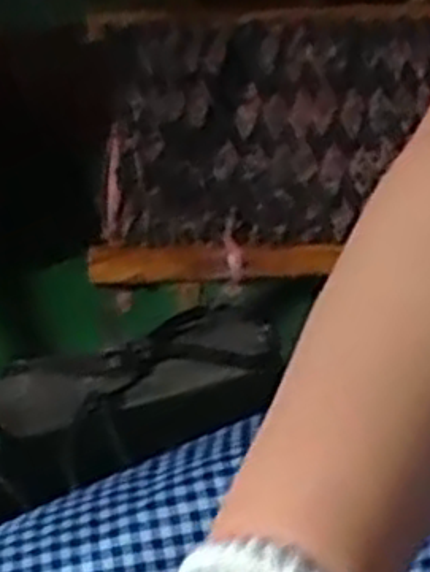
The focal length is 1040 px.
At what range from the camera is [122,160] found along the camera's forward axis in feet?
2.67

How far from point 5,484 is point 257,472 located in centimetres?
54.1

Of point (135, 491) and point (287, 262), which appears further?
point (287, 262)

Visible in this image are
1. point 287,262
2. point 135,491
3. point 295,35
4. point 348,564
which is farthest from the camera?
point 295,35

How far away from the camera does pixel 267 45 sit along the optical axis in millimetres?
893

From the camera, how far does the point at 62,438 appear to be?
807 mm

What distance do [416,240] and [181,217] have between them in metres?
0.45

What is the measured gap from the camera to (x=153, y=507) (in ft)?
1.49

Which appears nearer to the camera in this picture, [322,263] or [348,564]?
[348,564]

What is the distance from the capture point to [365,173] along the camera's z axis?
2.767ft

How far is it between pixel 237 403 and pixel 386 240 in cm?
51.3

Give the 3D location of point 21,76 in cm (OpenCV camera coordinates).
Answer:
(-20.0, -21.5, 109.0)

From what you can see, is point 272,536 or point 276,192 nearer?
point 272,536

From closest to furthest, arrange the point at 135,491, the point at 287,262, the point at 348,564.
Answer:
the point at 348,564 → the point at 135,491 → the point at 287,262

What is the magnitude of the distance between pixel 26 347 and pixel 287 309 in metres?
0.34

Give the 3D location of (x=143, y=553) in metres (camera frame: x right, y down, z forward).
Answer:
(-0.031, 0.117, 0.443)

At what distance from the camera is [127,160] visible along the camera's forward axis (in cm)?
81.5

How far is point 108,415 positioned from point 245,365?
130 millimetres

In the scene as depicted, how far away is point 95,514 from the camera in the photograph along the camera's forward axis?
1.521ft

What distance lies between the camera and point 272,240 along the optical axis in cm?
79.1

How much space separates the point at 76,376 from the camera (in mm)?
825

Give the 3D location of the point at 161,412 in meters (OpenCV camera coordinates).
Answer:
(-0.043, 0.102, 0.833)

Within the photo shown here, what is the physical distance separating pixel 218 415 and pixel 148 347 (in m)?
0.08
